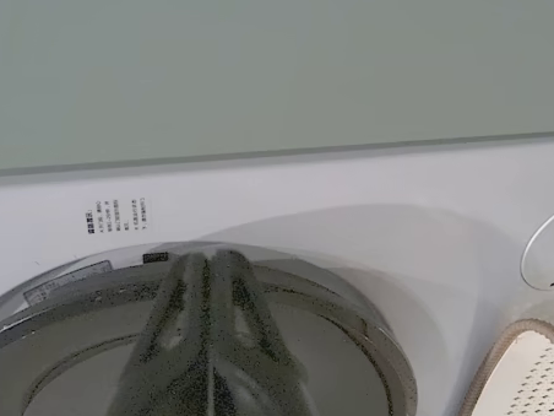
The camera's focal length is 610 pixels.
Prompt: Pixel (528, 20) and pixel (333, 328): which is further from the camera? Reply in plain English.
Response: Probably pixel (333, 328).

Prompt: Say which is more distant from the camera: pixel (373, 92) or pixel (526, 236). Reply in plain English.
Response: My answer is pixel (526, 236).

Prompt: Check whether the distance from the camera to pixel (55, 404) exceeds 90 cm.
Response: No.

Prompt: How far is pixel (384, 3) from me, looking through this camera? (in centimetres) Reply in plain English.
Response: Estimated at 39.7 cm.

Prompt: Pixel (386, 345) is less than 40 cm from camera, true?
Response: No.

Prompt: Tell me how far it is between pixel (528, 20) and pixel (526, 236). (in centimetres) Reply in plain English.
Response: I'd say 20.6 cm.

